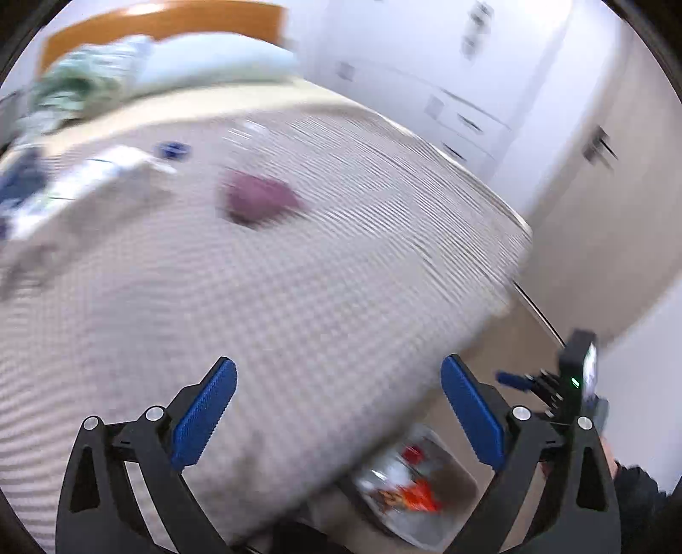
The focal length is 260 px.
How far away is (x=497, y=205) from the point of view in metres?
0.642

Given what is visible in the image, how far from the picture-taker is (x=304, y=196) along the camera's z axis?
0.358 metres

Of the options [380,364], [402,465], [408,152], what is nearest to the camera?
[380,364]

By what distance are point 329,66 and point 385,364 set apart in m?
2.281

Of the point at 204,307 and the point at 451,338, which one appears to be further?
the point at 451,338

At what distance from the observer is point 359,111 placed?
2.616 ft

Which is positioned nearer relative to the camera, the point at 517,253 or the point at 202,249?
the point at 202,249

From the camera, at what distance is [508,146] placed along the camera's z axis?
3.244 ft

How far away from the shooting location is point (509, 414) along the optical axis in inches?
2.69

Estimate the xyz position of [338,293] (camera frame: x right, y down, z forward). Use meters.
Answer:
(0.002, 0.007, 0.256)

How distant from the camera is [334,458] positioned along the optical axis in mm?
165

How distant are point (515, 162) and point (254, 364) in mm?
1435

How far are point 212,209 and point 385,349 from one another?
249 mm

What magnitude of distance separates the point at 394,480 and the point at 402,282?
0.468 metres

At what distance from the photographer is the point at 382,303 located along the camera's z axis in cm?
26.8

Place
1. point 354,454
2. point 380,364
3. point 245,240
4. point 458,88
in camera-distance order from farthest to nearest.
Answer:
1. point 458,88
2. point 245,240
3. point 380,364
4. point 354,454

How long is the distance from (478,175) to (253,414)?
4.860 feet

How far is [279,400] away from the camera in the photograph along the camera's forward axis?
173 mm

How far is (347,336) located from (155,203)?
28.4cm

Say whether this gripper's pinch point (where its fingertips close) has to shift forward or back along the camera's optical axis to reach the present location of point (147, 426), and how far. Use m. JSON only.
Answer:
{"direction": "back", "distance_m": 0.071}

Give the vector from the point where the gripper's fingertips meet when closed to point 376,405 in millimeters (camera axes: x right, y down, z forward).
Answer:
(32, 61, 66)

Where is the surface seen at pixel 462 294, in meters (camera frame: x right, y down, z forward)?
(0.168, 0.010, 0.325)

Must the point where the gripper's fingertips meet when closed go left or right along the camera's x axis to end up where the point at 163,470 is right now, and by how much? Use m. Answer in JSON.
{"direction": "left", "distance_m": 0.045}

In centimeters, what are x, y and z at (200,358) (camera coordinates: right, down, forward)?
(-10.0, 5.3, 17.2)

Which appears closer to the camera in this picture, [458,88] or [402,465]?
[402,465]

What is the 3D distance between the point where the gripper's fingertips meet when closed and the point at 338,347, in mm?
89

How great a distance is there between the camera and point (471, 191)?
0.630 metres
